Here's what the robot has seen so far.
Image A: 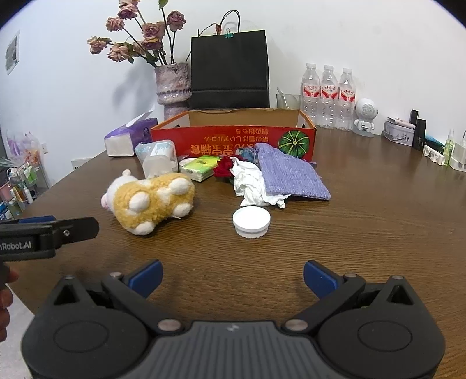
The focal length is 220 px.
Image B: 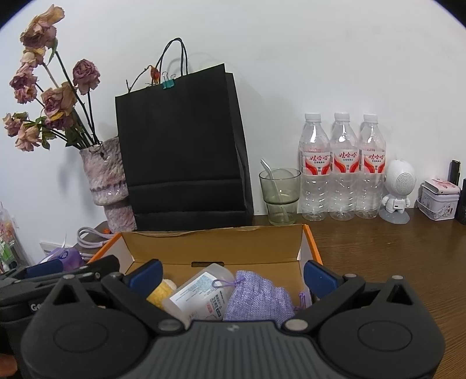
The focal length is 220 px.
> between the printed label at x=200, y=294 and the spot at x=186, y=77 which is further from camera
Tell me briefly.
the spot at x=186, y=77
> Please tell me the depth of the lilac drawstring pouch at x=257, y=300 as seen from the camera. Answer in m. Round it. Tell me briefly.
0.22 metres.
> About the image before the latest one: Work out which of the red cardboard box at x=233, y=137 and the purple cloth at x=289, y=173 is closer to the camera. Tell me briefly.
The purple cloth, it seems.
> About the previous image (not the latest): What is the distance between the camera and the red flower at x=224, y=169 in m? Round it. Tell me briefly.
Maybe 0.32 metres.
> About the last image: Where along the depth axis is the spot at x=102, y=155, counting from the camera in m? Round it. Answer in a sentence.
The spot at x=102, y=155 sits about 0.40 metres away.
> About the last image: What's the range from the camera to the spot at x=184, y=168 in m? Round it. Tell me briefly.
0.39 metres or so.
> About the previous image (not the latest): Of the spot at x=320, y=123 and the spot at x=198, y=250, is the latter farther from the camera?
Nope.
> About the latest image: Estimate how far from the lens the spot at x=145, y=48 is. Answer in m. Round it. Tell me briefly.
Depth: 0.38 metres.
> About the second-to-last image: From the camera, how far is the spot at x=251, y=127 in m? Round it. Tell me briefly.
About 0.36 metres from the camera.
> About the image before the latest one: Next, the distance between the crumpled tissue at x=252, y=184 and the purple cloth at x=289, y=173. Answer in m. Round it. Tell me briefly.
Around 0.06 metres, point to point.
